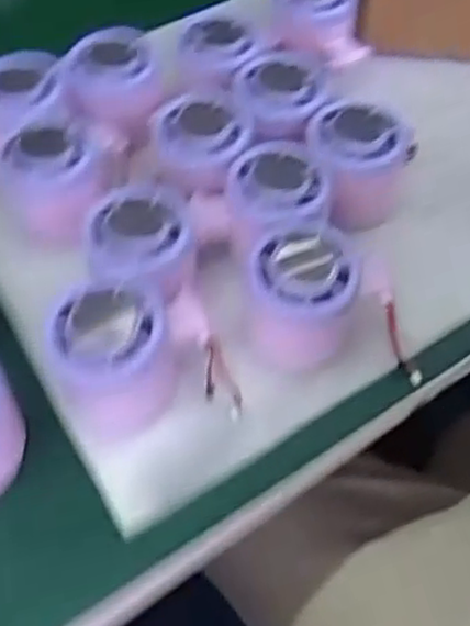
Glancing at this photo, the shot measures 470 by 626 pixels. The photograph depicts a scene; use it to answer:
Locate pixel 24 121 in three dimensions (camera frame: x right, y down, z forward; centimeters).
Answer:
(-11.7, -10.7, 44.5)

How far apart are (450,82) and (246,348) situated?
25.0 centimetres

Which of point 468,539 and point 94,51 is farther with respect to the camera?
point 468,539

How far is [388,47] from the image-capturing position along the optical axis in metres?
0.52

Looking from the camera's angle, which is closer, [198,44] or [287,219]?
[287,219]

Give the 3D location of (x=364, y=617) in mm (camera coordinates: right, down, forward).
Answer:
(78, 180, 502)

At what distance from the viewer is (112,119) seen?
1.533 feet

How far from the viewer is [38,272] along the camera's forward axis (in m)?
0.47

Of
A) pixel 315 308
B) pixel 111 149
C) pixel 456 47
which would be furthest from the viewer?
pixel 456 47

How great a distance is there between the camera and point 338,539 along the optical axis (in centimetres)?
51.7

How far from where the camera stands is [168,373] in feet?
1.33

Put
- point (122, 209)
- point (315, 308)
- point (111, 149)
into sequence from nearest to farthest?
point (315, 308), point (122, 209), point (111, 149)

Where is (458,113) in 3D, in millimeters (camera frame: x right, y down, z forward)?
(147, -131, 515)

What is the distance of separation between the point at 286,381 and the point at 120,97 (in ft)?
0.63

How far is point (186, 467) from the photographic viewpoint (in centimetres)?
39.5

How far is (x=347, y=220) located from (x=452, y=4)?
0.17 meters

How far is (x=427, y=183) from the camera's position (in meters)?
0.48

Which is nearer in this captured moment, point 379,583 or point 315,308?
point 315,308

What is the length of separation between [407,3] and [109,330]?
0.29m

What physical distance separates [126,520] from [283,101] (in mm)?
236

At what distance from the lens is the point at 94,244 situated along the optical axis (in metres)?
0.40

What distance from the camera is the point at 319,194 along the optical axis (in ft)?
1.35

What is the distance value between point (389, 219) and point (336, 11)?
14.6cm
